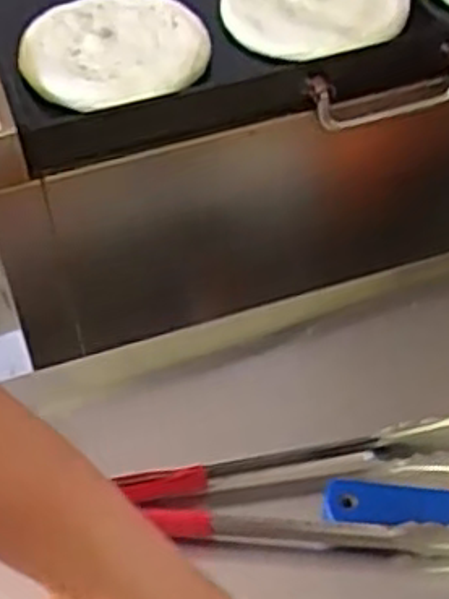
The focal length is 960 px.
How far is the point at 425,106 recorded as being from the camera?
2.236 feet

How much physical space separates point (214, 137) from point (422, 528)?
0.289m

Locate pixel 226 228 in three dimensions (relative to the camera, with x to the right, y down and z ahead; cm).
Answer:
(0.1, -5.0, 69.5)

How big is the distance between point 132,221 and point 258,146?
0.100 meters

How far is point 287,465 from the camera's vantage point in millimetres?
581

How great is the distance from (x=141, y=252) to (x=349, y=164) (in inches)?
6.22

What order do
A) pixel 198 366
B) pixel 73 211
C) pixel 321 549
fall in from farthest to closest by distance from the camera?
pixel 198 366 → pixel 73 211 → pixel 321 549

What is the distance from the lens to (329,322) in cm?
79.3

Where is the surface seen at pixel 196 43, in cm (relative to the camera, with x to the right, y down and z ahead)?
(-1.9, -17.5, 68.6)

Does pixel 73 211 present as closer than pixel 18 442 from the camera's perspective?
No

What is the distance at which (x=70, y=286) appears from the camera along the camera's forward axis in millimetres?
688

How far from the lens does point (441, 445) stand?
0.577 m

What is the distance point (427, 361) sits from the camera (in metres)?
0.804

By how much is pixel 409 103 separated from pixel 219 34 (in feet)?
0.468

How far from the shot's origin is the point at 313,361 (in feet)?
2.594

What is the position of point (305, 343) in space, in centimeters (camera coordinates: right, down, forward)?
(6.7, 3.7, 79.2)

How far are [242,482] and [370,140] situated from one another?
0.846 ft

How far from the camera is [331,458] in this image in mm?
586

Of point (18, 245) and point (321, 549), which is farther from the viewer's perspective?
point (18, 245)

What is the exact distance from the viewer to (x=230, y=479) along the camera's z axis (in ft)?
1.900

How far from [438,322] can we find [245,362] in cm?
16.5

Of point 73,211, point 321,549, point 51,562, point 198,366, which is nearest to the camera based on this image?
point 51,562
